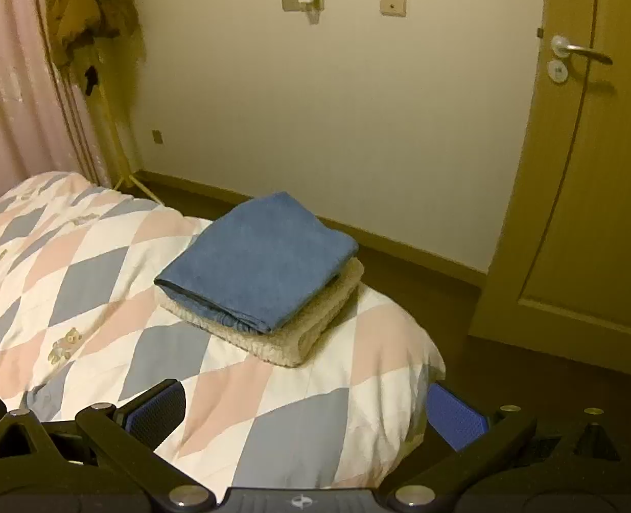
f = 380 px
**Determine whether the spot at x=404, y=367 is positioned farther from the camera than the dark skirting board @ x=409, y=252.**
No.

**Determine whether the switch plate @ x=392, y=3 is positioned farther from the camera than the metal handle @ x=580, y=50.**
Yes.

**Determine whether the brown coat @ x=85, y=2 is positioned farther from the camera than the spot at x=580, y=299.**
Yes.

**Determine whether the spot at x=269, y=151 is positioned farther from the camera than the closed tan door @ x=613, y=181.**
Yes.

